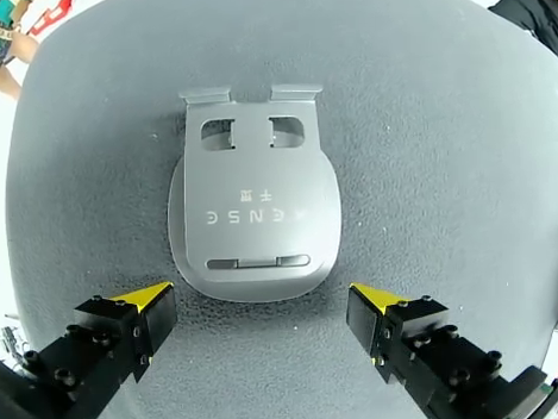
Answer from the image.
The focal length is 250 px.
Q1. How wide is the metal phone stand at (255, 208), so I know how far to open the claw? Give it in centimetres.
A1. Looks like 8.4 cm.

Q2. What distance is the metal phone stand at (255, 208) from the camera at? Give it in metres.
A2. It's about 0.101 m away.

